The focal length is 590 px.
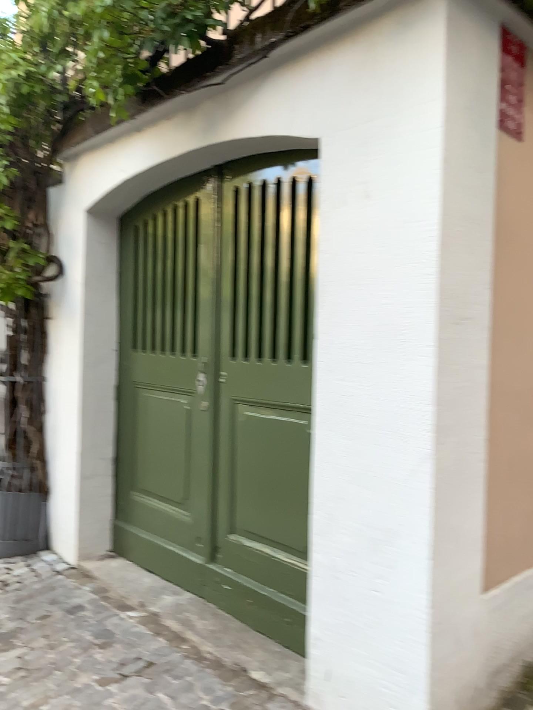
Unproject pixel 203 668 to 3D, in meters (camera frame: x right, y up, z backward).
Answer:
(-0.22, -1.15, -2.12)

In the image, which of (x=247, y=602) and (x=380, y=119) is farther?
(x=247, y=602)

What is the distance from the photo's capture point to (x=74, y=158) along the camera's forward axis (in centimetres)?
324

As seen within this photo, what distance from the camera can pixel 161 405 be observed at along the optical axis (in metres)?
2.98

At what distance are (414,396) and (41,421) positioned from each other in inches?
98.4

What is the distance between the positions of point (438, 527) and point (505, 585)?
413 millimetres

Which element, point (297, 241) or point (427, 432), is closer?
point (427, 432)

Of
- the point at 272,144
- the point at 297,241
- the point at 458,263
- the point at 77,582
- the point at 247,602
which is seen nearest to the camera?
the point at 458,263

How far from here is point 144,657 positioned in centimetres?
221

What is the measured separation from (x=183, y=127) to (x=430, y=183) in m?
1.32

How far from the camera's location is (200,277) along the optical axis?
8.94 ft

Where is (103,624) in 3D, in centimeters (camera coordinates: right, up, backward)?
(-68, -116, -249)

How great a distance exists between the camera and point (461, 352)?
1568mm

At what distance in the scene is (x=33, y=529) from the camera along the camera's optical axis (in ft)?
10.9

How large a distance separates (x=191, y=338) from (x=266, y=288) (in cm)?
56

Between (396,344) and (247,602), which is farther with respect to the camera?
(247,602)

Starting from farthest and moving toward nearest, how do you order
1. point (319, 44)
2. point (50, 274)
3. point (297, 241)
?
point (50, 274), point (297, 241), point (319, 44)

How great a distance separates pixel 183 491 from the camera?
9.26 ft

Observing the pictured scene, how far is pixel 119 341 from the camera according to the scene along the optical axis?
324cm

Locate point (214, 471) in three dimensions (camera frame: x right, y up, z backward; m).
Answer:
(-0.23, -0.55, -2.63)

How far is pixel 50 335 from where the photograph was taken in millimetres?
3422

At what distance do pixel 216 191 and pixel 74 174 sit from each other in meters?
1.08

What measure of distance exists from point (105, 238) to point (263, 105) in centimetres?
136
